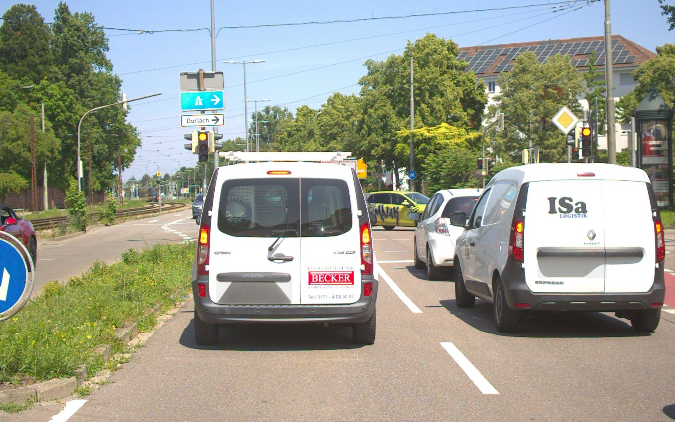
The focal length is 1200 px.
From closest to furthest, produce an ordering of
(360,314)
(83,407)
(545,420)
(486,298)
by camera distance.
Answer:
(545,420) → (83,407) → (360,314) → (486,298)

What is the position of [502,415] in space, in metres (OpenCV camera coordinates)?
(1.13, 1.40, 8.11)

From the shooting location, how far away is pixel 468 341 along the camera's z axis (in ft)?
39.5

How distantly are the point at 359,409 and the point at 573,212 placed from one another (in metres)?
4.54

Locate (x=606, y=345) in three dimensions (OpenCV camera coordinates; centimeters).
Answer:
(264, 135, 1174)

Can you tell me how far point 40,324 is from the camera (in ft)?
37.3

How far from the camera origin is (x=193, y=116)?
3288 cm

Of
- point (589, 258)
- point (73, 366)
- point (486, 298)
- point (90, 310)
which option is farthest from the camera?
point (486, 298)

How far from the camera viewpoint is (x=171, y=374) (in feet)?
32.5

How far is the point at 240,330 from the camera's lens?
11.7 meters

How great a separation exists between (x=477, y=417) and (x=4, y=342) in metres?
4.31

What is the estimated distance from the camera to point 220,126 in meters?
32.9

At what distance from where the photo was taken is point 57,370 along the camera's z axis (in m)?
9.08

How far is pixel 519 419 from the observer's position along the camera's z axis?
26.1ft

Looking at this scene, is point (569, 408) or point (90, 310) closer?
point (569, 408)

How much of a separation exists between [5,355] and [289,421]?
109 inches

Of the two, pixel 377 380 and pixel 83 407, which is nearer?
pixel 83 407

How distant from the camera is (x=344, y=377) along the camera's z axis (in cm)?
975

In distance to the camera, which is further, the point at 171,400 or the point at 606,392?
the point at 606,392

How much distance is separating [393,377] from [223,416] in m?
2.10

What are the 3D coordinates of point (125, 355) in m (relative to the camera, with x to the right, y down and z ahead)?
(-1.89, 1.33, 10.87)

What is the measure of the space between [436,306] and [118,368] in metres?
6.40

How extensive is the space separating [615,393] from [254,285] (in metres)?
3.55
